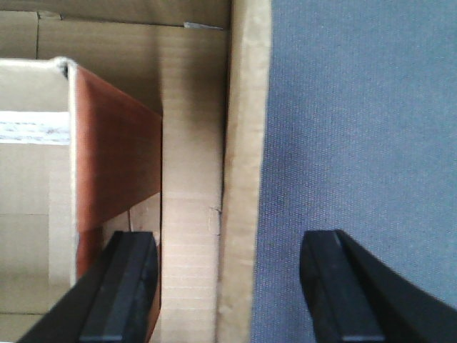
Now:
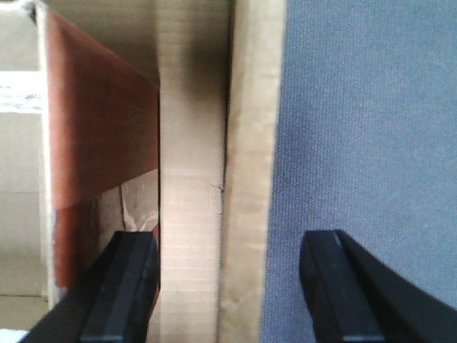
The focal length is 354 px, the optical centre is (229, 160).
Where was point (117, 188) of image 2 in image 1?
[126, 212]
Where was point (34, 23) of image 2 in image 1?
[66, 78]
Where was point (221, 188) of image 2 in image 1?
[218, 210]
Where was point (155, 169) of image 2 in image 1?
[157, 193]
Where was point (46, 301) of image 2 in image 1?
hidden
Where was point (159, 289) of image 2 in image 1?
[160, 305]
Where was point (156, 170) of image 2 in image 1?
[158, 194]
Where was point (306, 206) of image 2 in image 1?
[299, 228]
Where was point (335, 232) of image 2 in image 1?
on the gripper
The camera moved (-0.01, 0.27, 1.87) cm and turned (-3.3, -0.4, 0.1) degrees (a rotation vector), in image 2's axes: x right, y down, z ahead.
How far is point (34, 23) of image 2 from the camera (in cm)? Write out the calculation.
Match in image 1: (66, 78)
Lens distortion: small
With the camera's turn undone = (66, 78) rotated by (3.3, 0.4, -0.1) degrees = (66, 57)
Disparity in y = 57 − 23 = 34 px
Pixels from centre = 57 − 160 = -103 px
Depth = (focal length × move down − pixels from centre × move ahead) / disparity = (354 × 0.27 − (-103) × 1.87) / 34 = (95.58 − (-192.61)) / 34 = 288.19 / 34 = 8.5 cm
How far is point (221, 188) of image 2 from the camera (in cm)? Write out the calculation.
Match in image 1: (218, 210)
Lens distortion: small
With the camera's turn undone = (218, 210) rotated by (3.3, 0.4, -0.1) degrees = (221, 189)
Disparity in y = 189 − 188 = 1 px, too small to triangulate
Estimated depth ≈ 25.1 cm
